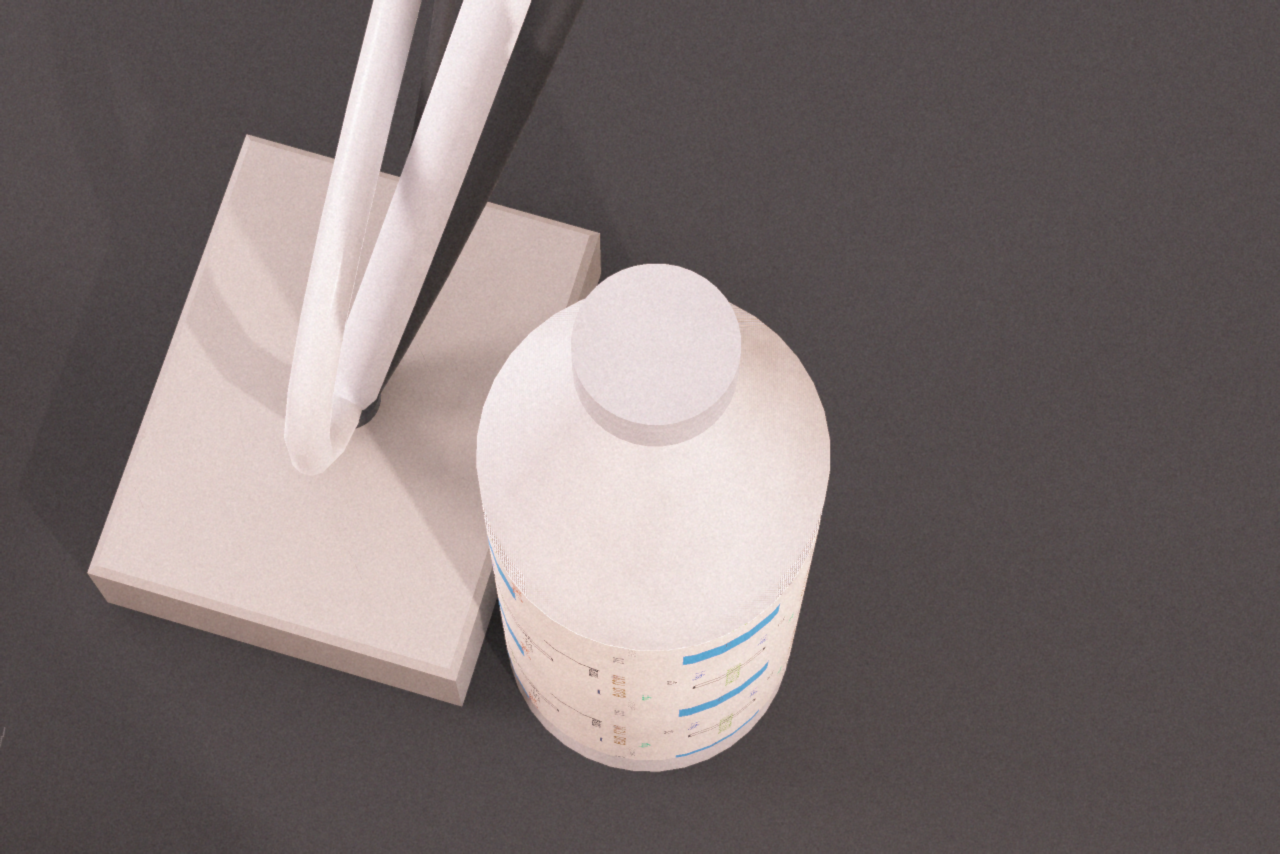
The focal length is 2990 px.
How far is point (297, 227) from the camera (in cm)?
73.2
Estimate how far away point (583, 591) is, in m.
0.576
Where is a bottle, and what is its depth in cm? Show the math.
Location: (651, 516)
Endpoints: (489, 545), (826, 488)
Span in pixels = sqrt((826 - 489)^2 + (545 - 488)^2) = 342 px
Physical span ≈ 6.8 cm
Depth = focal length * physical span / span in pixels = 2990 * 6.8 / 342 = 59.5 cm
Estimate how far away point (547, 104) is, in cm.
77.8
